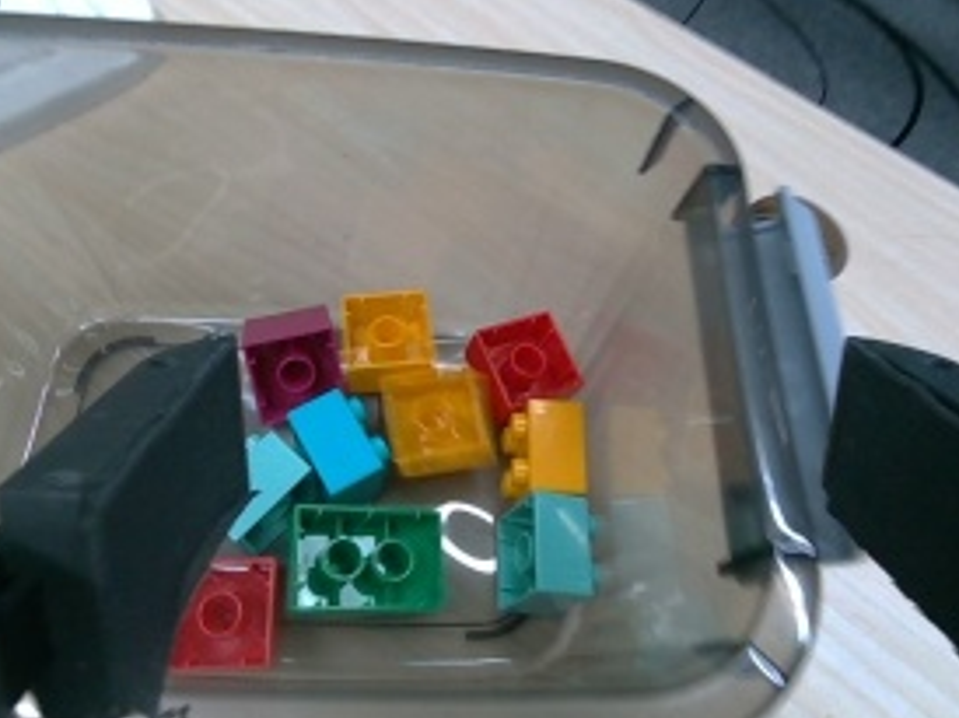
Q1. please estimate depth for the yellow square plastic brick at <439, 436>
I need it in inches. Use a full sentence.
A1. The camera sees the yellow square plastic brick at <439, 436> at a depth of 10.4 inches.

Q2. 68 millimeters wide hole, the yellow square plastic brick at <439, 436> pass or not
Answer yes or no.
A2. yes

